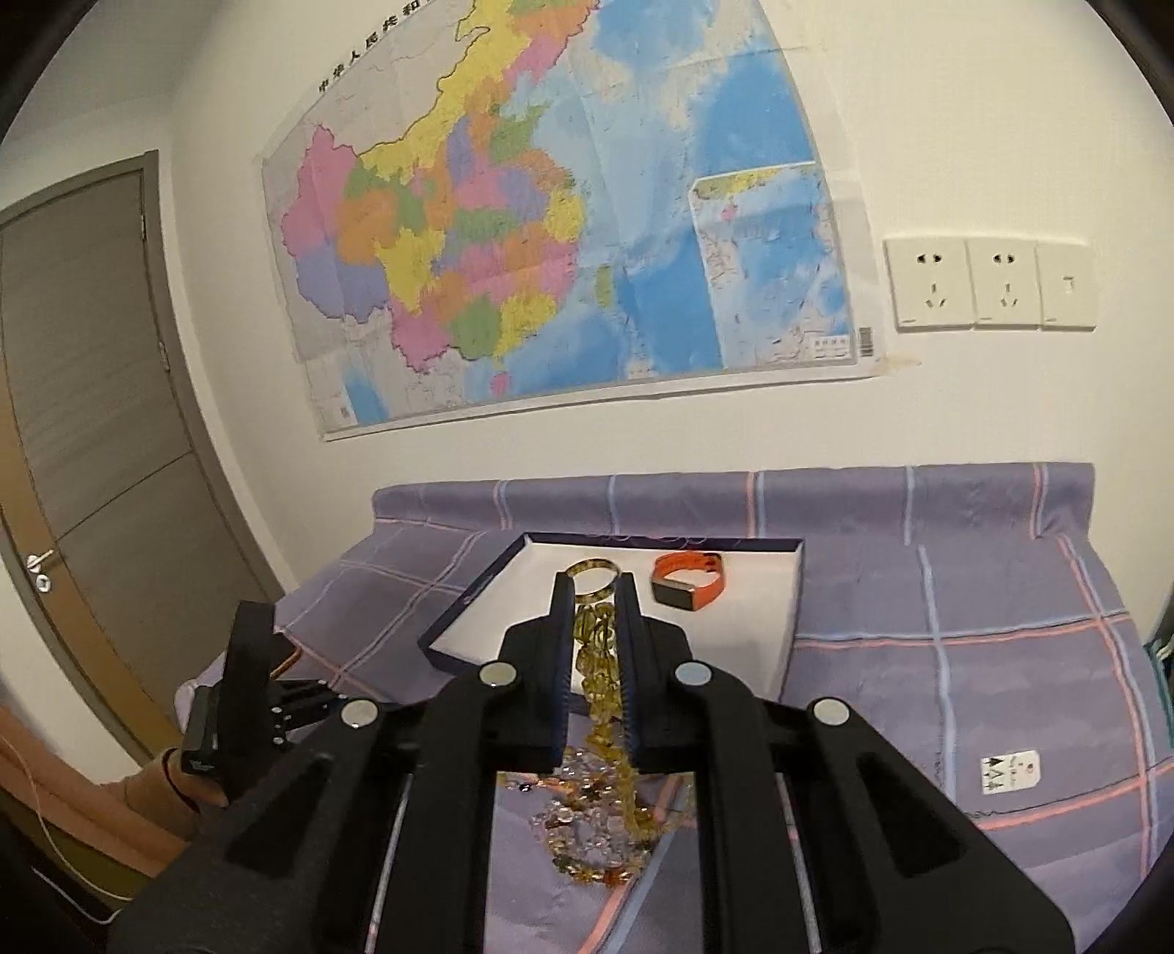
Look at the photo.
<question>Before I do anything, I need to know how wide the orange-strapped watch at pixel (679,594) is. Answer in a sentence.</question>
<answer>The orange-strapped watch at pixel (679,594) has a width of 2.5 inches.</answer>
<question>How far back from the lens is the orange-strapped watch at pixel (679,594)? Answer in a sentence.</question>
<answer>The distance between the lens and the orange-strapped watch at pixel (679,594) is 14.1 inches.</answer>
